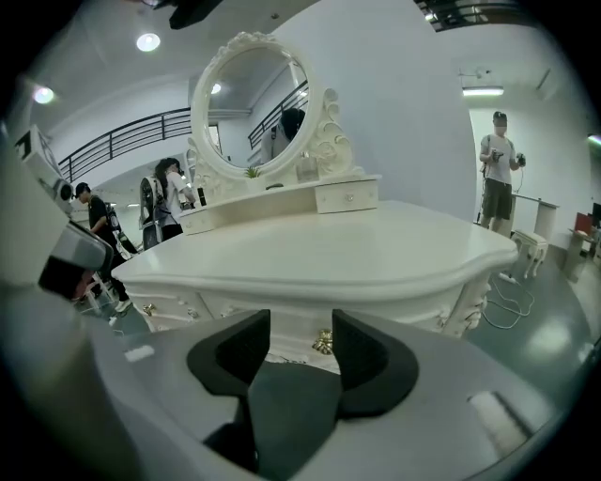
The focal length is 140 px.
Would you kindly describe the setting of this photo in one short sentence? It is a large indoor room with white walls, a shiny green-grey floor and a railed upper level.
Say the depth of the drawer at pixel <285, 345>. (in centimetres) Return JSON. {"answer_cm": 19}
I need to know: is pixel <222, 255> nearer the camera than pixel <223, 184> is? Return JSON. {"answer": true}
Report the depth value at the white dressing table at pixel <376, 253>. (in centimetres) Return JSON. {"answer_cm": 15}
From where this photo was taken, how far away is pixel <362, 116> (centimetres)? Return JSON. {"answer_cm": 40}
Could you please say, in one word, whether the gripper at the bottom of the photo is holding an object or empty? Empty
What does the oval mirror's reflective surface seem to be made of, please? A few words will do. Silvered glass
